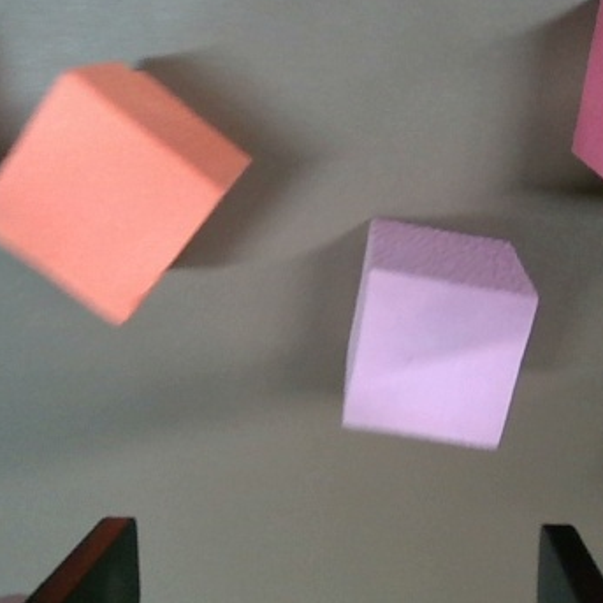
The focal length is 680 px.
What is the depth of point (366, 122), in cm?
26.8
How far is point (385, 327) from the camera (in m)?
0.234
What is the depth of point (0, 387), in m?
0.314
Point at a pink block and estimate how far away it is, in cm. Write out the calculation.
Pixel: (436, 333)
Edges: (354, 321), (524, 350)
Size in the image = √((524 - 354)² + (350 - 321)²) = 172 px
Physical size ≈ 6.0 cm
Depth = focal length · physical size / size in the image = 680 · 6.0 / 172 = 23.7 cm
